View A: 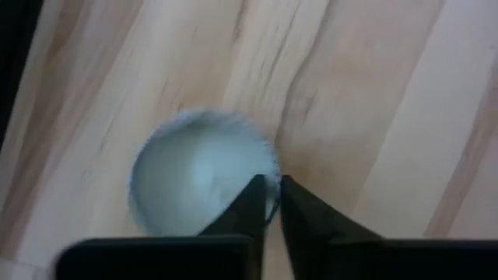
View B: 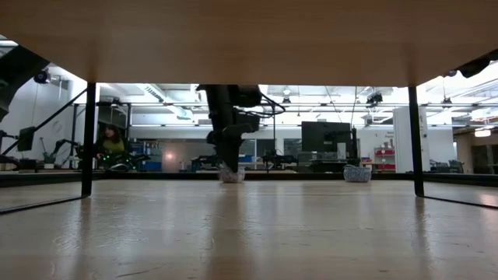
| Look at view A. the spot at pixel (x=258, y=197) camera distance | 8.4 cm |
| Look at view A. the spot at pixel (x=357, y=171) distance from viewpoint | 12.9 cm |
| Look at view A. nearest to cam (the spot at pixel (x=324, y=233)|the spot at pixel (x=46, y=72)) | the spot at pixel (x=324, y=233) |
